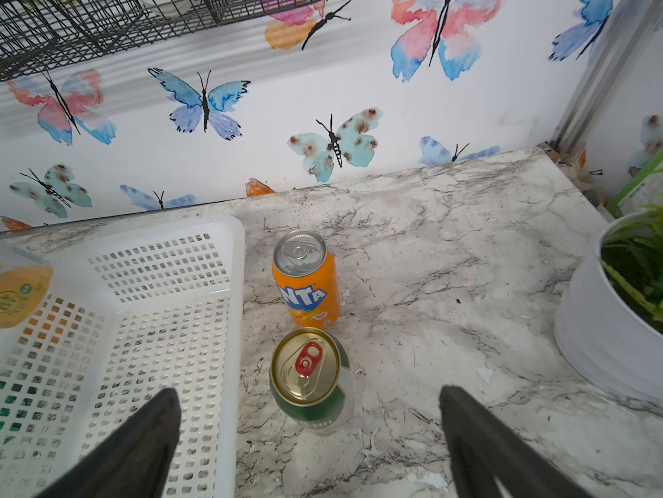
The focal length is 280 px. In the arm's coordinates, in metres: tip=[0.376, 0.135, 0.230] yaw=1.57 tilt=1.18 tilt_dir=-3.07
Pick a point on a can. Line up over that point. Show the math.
Can: at (310, 365)
Spot straight below the gripper: (345, 468)
Error right in the picture: about -0.015 m
Error up in the picture: about 0.050 m
Picture right, in the arm's axes = (cos(yaw), sin(yaw)) = (cos(1.57), sin(1.57)) = (0.001, 1.000)
Picture up, in the arm's axes = (-sin(yaw), cos(yaw)) = (-1.000, 0.001)
Move = error right * picture right + error up * picture up = -0.015 * (0.001, 1.000) + 0.050 * (-1.000, 0.001) = (-0.050, -0.015) m
Goal = tip + move = (0.376, 0.135) + (-0.050, -0.015) = (0.326, 0.120) m
Distance to move = sqrt((-0.050)^2 + (-0.015)^2) = 0.052 m
Lined up before the move (within 0.02 m)? 0.052 >= 0.02, so no
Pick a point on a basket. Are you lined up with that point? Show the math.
Basket: at (134, 325)
Spot straight below the gripper: (345, 468)
Error right in the picture: about -0.279 m
Error up in the picture: about 0.150 m
Picture right, in the arm's axes = (cos(yaw), sin(yaw)) = (cos(1.57), sin(1.57)) = (0.001, 1.000)
Picture up, in the arm's axes = (-sin(yaw), cos(yaw)) = (-1.000, 0.001)
Move = error right * picture right + error up * picture up = -0.279 * (0.001, 1.000) + 0.150 * (-1.000, 0.001) = (-0.150, -0.279) m
Goal = tip + move = (0.376, 0.135) + (-0.150, -0.279) = (0.226, -0.144) m
Distance to move = sqrt((-0.150)^2 + (-0.279)^2) = 0.317 m
Lined up (within 0.02 m)? 0.317 >= 0.02, so no
